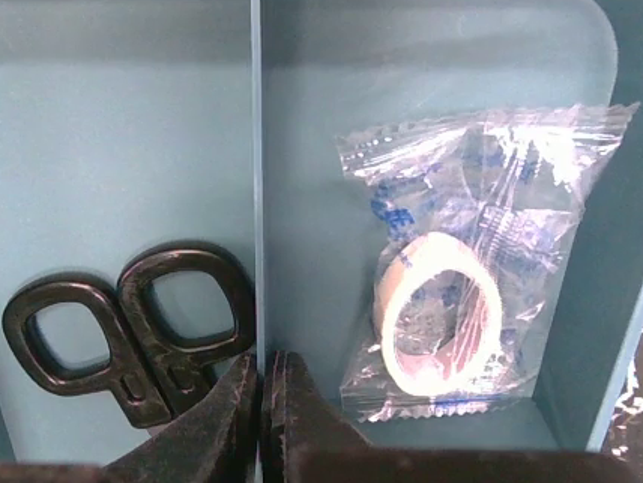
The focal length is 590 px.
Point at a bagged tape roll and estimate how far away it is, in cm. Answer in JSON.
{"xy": [437, 373], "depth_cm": 15.2}
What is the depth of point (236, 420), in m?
0.10
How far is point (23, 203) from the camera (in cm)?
13.1
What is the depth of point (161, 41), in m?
0.12
